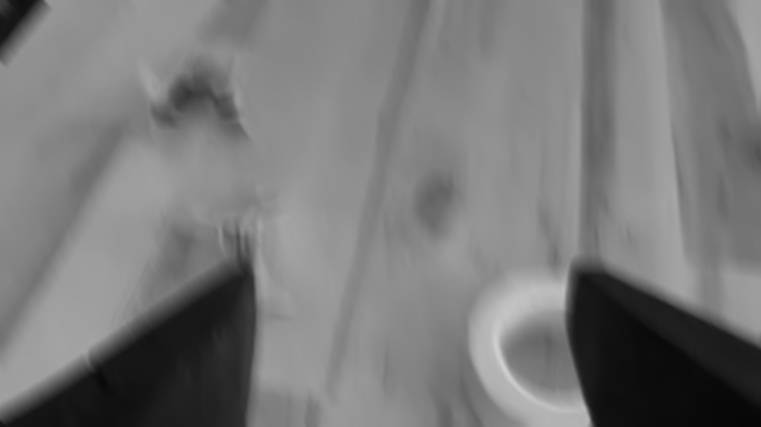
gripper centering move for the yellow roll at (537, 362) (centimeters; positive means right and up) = (+6, -12)
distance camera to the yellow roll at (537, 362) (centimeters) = 29
